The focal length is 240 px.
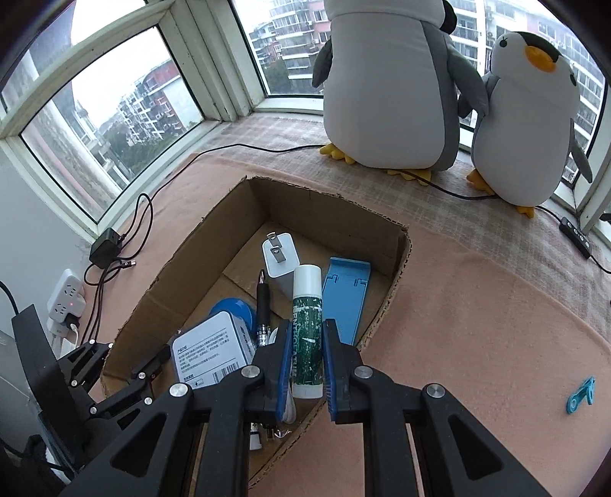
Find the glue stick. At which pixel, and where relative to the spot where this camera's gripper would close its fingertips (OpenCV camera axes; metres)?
[307,337], offset (-0.001, -0.002, -0.018)

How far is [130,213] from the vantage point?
0.378 m

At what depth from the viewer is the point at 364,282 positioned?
0.629 feet

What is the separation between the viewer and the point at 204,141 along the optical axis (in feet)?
1.466

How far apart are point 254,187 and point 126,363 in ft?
0.740

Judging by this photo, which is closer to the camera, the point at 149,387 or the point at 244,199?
the point at 149,387

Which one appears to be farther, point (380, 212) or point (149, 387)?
point (380, 212)

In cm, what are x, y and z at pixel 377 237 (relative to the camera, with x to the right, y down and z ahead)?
(5.3, -2.1, 17.2)

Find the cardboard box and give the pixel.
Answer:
(401, 260)

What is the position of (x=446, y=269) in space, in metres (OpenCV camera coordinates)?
(0.129, 0.004, 0.192)

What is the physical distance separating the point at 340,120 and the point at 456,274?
212 millimetres

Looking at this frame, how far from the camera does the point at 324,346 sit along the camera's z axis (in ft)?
0.348

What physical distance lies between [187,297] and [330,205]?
0.164m

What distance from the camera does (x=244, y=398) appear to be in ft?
0.212

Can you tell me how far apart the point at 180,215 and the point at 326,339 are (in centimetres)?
31.8

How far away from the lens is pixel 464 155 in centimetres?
26.4

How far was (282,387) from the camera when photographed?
0.073 m

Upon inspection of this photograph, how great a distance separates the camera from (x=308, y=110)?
0.386 meters

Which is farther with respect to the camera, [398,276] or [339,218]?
[339,218]
